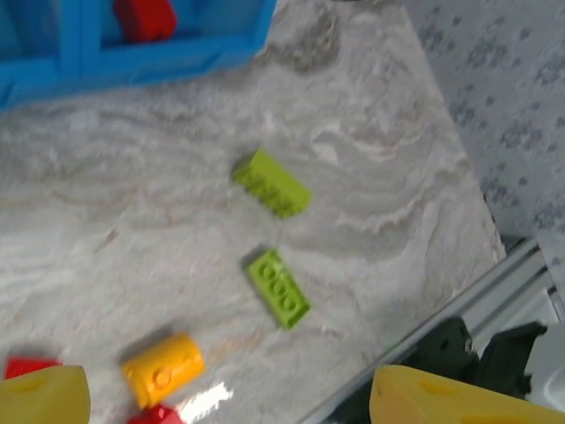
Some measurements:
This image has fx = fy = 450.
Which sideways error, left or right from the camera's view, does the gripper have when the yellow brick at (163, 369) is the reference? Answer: right
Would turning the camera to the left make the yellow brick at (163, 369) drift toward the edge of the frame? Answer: no
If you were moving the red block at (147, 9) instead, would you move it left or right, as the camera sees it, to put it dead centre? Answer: right
